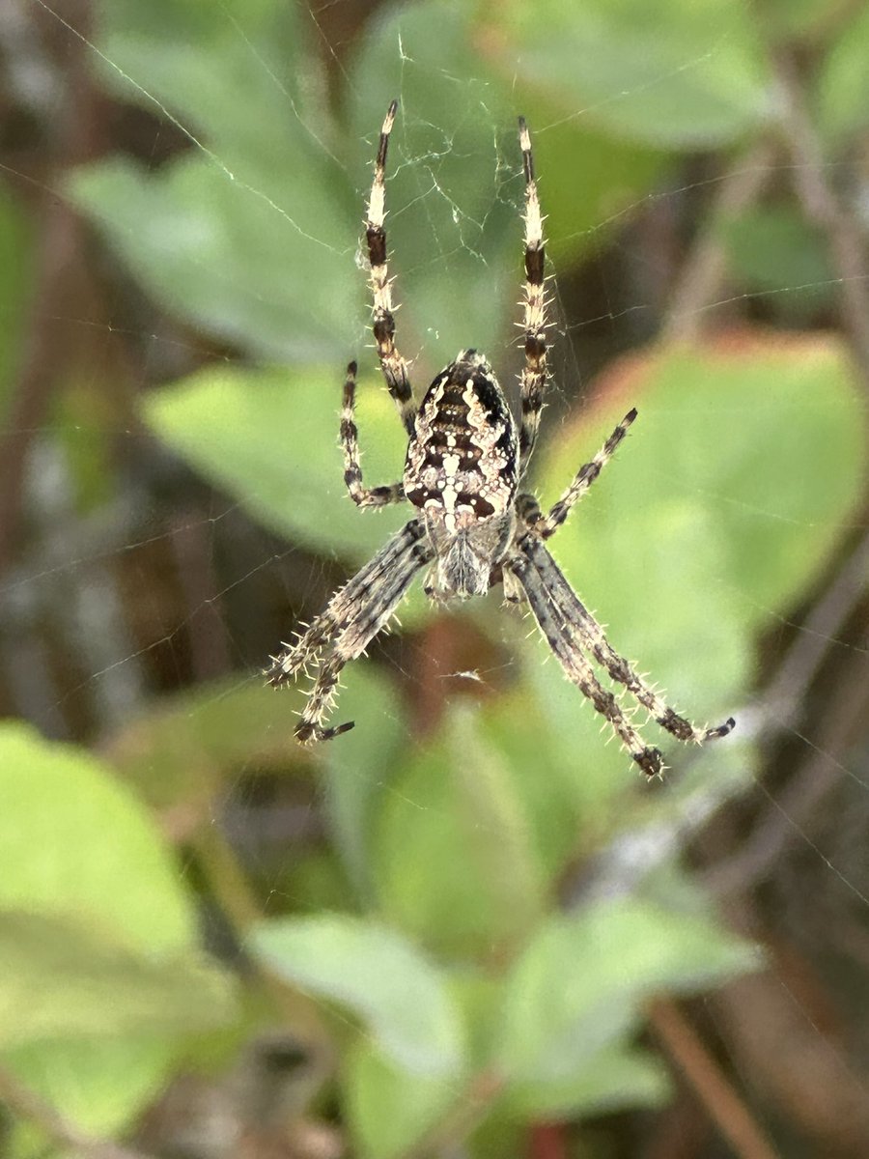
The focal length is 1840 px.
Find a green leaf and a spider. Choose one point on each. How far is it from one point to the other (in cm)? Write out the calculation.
Green leaf: pixel (285, 450), depth ≈ 9.4 cm
Spider: pixel (468, 509), depth ≈ 10.0 cm
Difference across the image ≈ 1.0 cm
Depth difference = 10.0 - 9.4 = 0.6 cm
Straight-line distance = sqrt(difference across the image^2 + depth difference^2) = sqrt(1.0^2 + 0.6^2) = 1.2 cm
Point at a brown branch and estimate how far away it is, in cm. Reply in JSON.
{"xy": [713, 247], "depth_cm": 11.5}
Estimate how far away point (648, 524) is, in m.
0.09
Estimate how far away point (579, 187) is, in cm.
10.1
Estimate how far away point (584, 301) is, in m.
0.12
